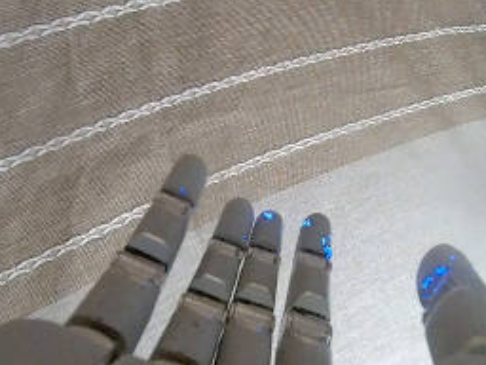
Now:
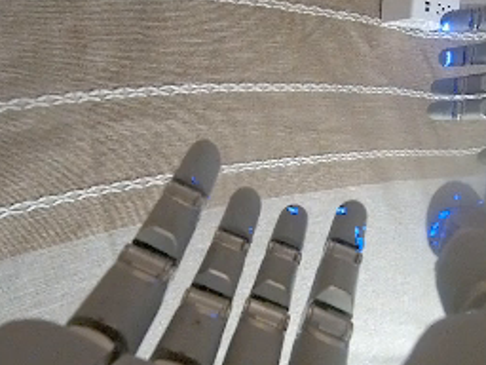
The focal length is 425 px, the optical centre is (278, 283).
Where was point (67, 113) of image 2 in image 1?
[144, 124]
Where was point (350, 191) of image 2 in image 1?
[417, 143]
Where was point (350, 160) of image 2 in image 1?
[411, 113]
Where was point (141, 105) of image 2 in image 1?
[207, 102]
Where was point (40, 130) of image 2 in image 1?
[125, 145]
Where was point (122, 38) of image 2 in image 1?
[181, 42]
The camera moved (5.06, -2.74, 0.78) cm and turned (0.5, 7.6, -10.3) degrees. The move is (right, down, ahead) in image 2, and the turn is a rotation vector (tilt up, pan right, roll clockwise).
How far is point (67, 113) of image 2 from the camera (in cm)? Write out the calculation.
Same point in image 1: (144, 124)
Lens distortion: small, but non-square pixels can throw off triangulation
Estimated depth: about 52.5 cm
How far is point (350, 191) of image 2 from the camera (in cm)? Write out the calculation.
Same point in image 1: (417, 143)
Lens distortion: small, but non-square pixels can throw off triangulation
Estimated depth: about 81.0 cm
